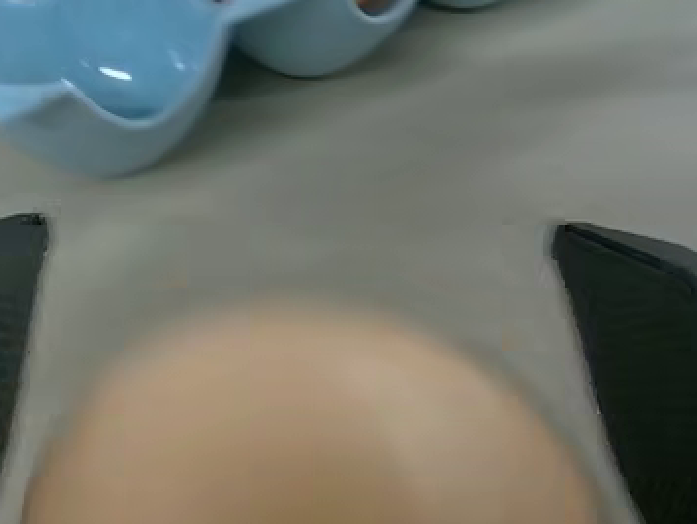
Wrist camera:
Question: So how much further back is pixel [276, 249] than pixel [607, 418], then in centimeters? Just the number.
Answer: 2.7

Question: What is the distance between pixel [463, 513] and pixel [223, 503], measured point to point in centimeters? Just the number.
Answer: 2.1

Question: Checking: how far is pixel [463, 513] from my camera right now in centimeters? Just the number.
Answer: 7.2

Question: Given pixel [312, 97] and pixel [375, 424], return the one closer to the camera.
Answer: pixel [375, 424]

Question: Compute the depth of pixel [223, 503] in camera coordinates. (Unit: centimeters) Just the number.
Answer: 7.1

Question: pixel [10, 422] further than 3 centimetres from cam
Answer: yes

